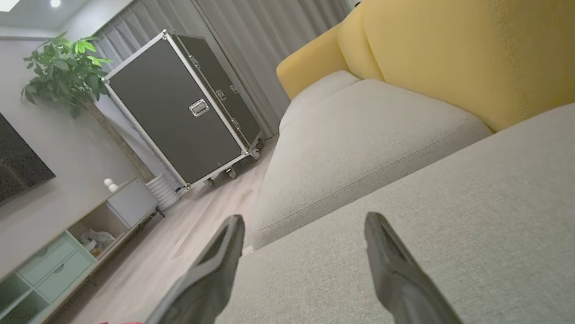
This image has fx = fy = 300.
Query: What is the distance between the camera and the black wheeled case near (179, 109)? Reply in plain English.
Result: Looks like 9 ft.
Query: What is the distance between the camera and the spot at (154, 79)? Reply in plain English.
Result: Looks like 8 ft.
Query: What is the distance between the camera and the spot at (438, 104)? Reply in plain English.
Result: Looks like 2 ft.
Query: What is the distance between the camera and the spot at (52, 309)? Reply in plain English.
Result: Looks like 6 ft.
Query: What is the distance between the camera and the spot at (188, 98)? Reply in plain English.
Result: Looks like 8 ft.
